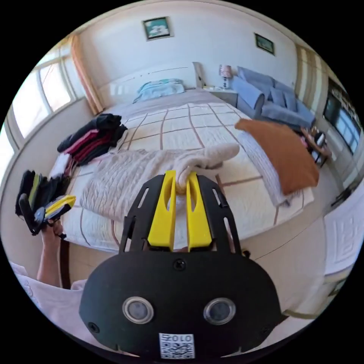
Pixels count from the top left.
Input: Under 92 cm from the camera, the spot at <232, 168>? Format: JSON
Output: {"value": true}
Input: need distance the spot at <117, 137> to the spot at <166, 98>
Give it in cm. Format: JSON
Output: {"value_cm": 111.6}
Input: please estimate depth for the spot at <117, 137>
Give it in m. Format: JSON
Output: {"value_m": 0.520}
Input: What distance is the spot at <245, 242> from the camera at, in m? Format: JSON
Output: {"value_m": 0.745}
